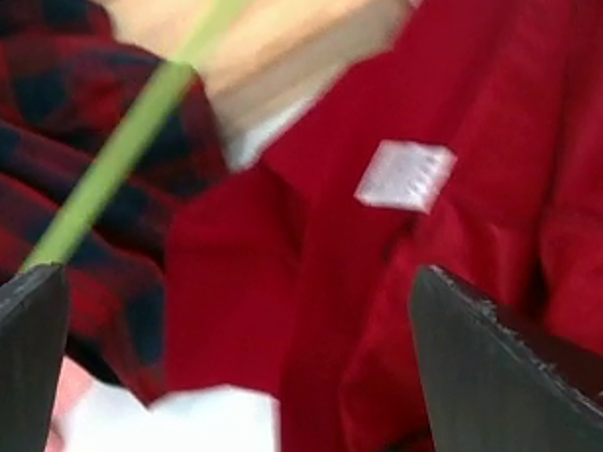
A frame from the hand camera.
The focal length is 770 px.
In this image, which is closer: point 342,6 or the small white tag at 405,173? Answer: The small white tag at 405,173.
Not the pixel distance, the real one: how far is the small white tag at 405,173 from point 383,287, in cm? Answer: 5.7 centimeters.
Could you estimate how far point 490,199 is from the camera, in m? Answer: 0.321 meters.
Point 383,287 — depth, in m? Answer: 0.353 meters.
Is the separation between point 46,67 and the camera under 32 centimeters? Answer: No.
